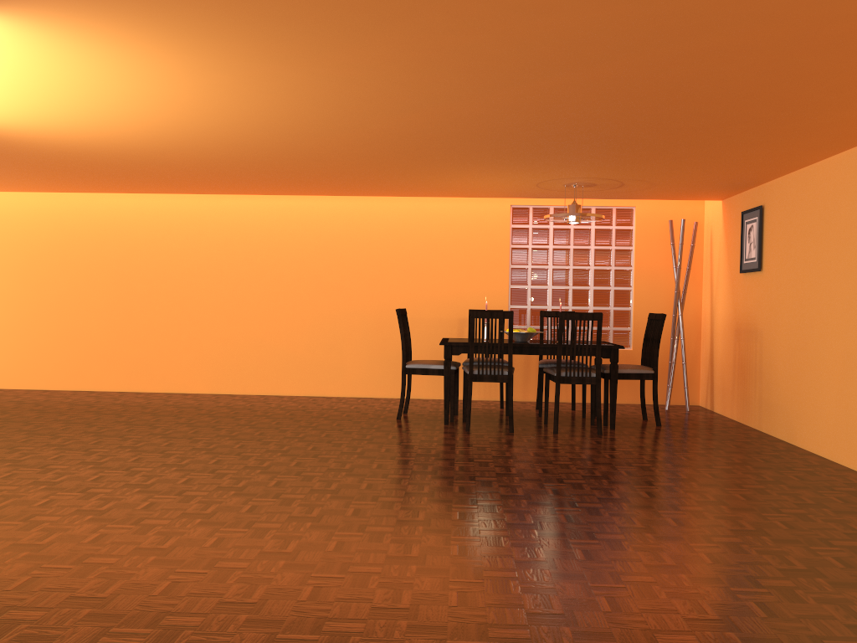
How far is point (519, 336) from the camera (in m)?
5.385
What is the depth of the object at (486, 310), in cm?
534.7
